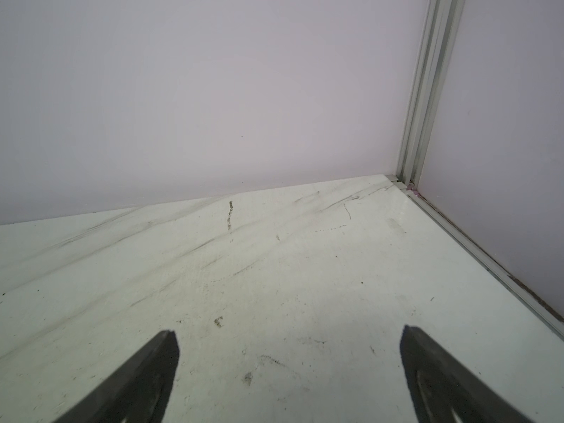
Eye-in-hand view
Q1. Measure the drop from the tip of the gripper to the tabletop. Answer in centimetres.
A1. 11.0cm

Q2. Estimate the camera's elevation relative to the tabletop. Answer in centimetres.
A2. 20.4cm

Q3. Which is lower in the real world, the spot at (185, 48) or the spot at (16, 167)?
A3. The spot at (16, 167)

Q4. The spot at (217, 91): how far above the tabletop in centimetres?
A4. 14.9cm

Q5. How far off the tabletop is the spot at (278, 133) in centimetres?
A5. 8.3cm

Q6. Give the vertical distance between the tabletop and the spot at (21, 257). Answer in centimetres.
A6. 0.0cm

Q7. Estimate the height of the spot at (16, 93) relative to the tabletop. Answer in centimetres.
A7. 16.4cm

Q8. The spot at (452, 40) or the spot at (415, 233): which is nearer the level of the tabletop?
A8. The spot at (415, 233)

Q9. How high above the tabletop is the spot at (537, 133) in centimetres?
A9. 11.6cm

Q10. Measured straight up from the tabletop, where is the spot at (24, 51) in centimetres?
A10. 20.7cm

